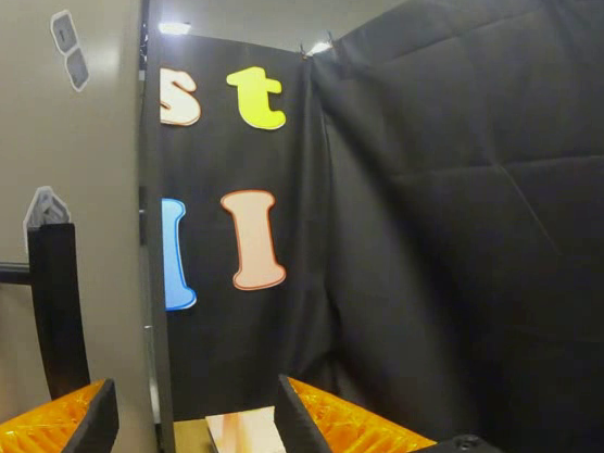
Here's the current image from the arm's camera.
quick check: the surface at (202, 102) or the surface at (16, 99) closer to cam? surface at (16, 99)
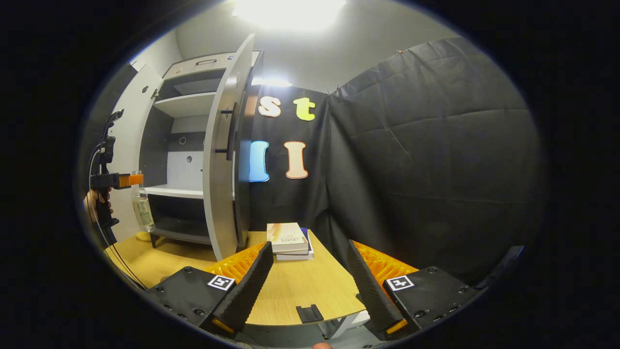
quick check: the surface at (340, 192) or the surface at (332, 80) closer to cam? surface at (340, 192)
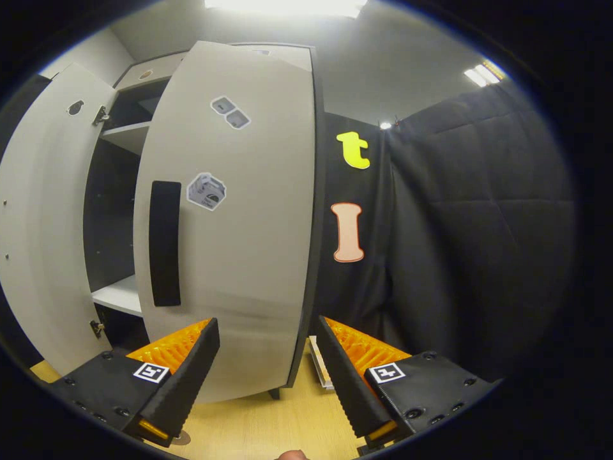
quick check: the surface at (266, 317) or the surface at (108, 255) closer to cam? surface at (266, 317)
